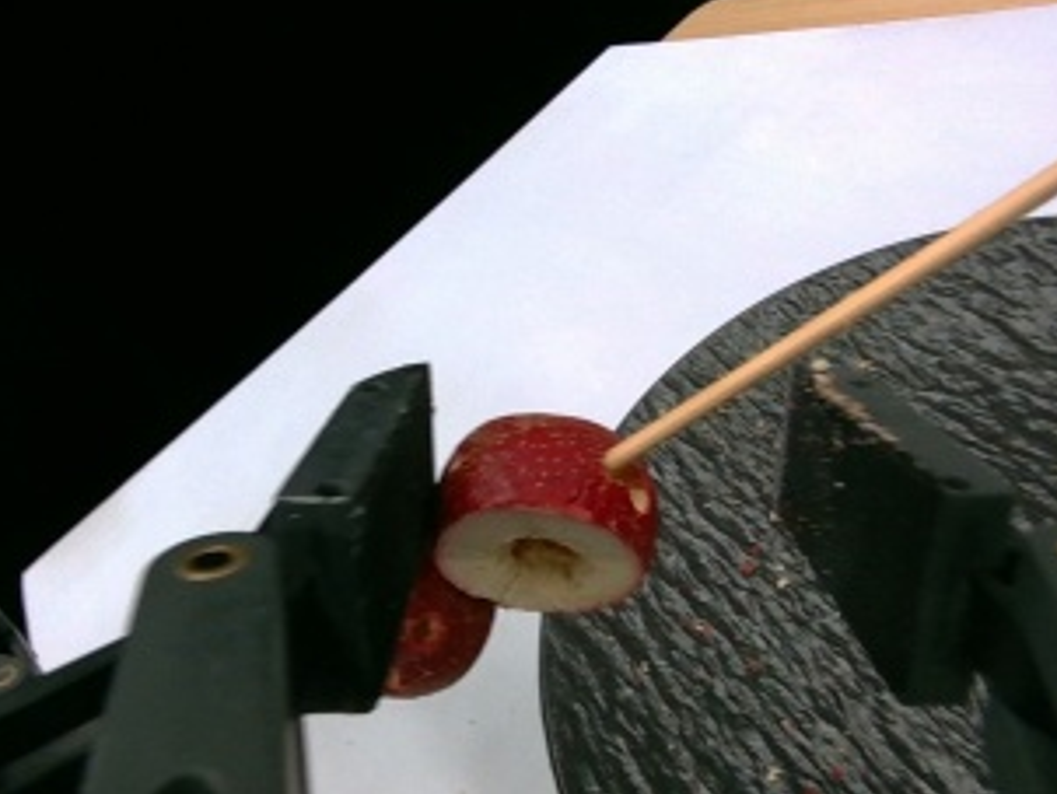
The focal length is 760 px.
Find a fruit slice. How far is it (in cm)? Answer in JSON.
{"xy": [547, 543], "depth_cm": 9.7}
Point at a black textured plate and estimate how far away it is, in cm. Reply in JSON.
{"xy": [715, 701], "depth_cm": 17.6}
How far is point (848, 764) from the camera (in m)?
0.154
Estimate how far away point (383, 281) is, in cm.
47.3
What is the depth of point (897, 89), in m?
0.329
